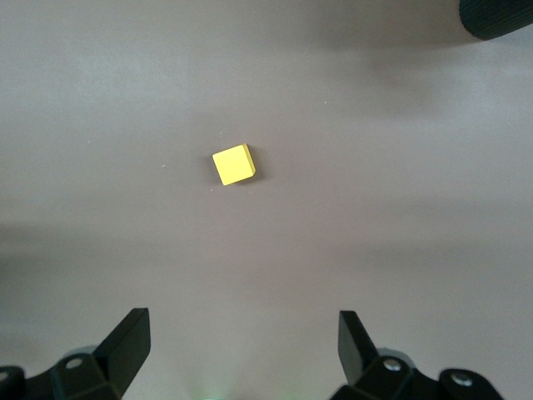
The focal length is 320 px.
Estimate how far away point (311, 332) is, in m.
0.588
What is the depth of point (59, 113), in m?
0.523
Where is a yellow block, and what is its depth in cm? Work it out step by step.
Position in the image: (234, 162)
Opposite edges: (217, 170), (251, 158)
Apparent span = sqrt((251 - 217)**2 + (170 - 158)**2) = 36 px
Physical span ~ 5.3 cm
Distance from the camera = focal length * physical span / apparent span = 320 * 5.3 / 36 = 47.1 cm
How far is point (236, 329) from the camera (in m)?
0.597
